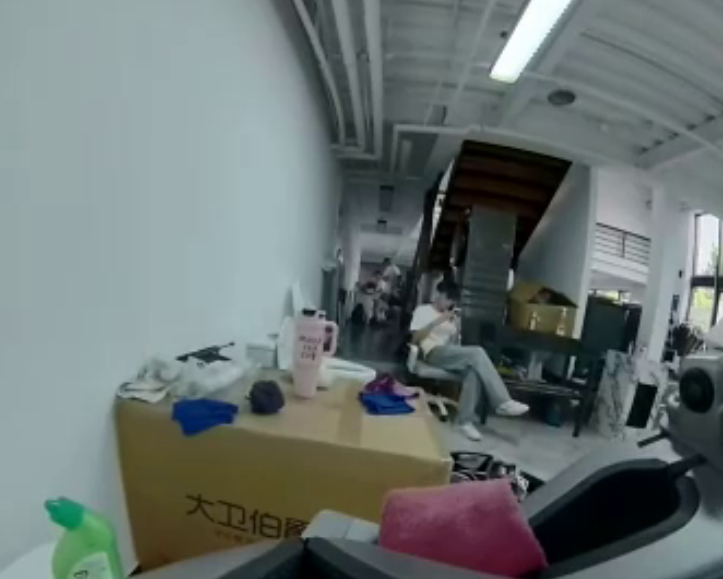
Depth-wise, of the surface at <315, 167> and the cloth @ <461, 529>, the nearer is the cloth @ <461, 529>.
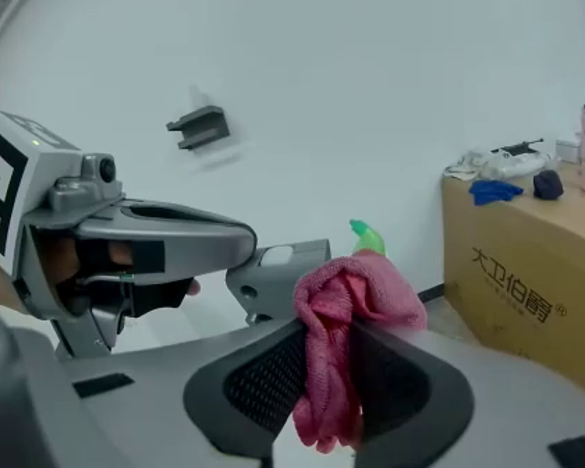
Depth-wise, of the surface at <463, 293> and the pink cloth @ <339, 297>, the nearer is the pink cloth @ <339, 297>.
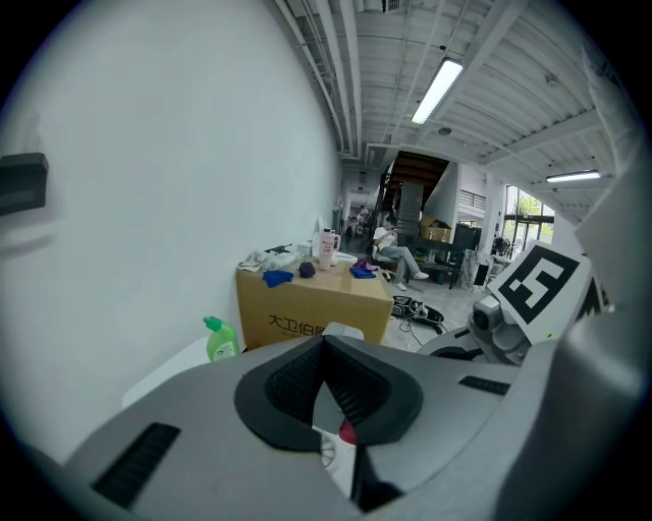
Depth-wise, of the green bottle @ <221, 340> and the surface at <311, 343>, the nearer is the surface at <311, 343>.
